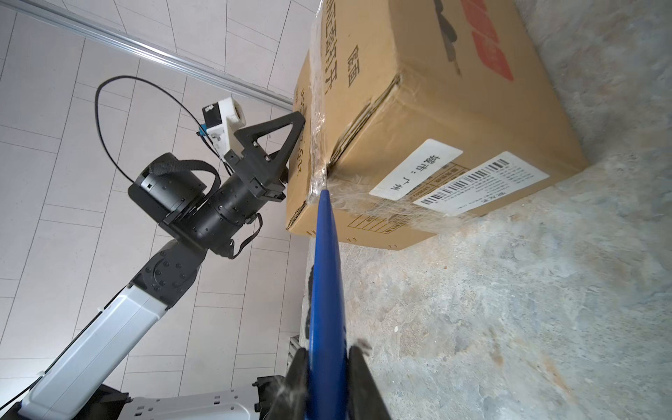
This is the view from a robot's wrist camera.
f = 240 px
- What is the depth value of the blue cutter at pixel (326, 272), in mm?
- 99 millimeters from the camera.
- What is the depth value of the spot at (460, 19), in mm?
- I'd estimate 164 millimeters.
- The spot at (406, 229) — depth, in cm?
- It's about 27.8 centimeters away.
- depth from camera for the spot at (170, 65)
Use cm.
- Around 70.7 centimeters.
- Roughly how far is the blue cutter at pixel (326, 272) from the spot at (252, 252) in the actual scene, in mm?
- The distance is about 689 millimeters.
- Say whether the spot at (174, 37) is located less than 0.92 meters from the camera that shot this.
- Yes.
